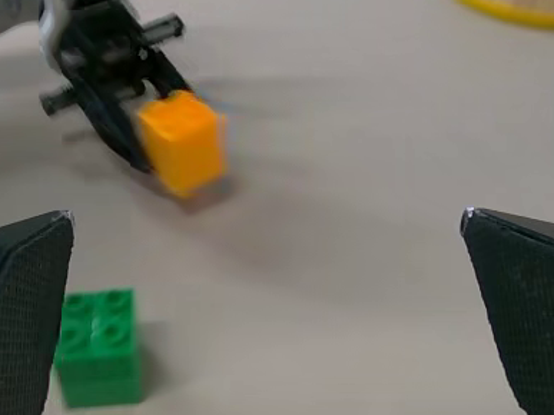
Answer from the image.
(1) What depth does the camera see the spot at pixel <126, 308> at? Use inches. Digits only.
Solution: 8.8
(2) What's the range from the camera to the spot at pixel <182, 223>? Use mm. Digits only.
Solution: 305
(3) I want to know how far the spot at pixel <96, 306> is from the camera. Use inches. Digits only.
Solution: 8.7
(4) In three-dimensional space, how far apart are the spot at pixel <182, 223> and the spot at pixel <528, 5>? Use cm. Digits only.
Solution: 41.5
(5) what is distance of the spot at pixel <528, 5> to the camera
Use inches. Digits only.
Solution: 21.1
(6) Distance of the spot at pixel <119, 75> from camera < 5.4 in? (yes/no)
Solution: no
